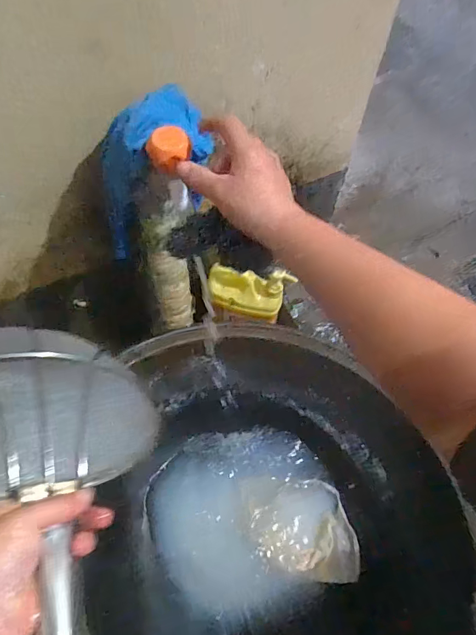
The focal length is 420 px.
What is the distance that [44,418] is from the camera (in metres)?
0.355

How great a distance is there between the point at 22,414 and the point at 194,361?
0.418 meters

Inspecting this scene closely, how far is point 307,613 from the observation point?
63.5cm

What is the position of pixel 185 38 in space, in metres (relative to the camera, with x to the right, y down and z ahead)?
(-0.064, -0.340, 0.510)

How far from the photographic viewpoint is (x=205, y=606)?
0.633m

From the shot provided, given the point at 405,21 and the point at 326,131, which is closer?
the point at 326,131

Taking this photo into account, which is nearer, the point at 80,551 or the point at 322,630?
the point at 80,551

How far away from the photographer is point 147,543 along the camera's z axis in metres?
0.665

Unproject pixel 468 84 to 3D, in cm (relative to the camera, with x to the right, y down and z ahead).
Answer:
(90.3, -91.6, 164.0)

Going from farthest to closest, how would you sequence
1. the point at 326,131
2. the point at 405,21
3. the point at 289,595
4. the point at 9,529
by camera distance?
1. the point at 405,21
2. the point at 326,131
3. the point at 289,595
4. the point at 9,529

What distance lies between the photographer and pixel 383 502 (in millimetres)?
712

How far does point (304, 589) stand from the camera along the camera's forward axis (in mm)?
656

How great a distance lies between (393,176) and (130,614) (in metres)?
1.150

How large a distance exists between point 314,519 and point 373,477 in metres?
0.124

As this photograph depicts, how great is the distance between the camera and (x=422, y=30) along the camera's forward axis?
151.4 centimetres

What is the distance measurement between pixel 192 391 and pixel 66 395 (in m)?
0.410

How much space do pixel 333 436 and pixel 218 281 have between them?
0.358m

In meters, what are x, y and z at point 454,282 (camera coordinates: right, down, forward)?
(0.533, -0.086, 1.027)

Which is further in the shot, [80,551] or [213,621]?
[213,621]

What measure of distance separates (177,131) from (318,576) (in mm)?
673

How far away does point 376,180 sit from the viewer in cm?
110.5

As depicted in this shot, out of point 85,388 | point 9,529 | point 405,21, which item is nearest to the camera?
point 9,529

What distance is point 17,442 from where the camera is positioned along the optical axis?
1.102 feet
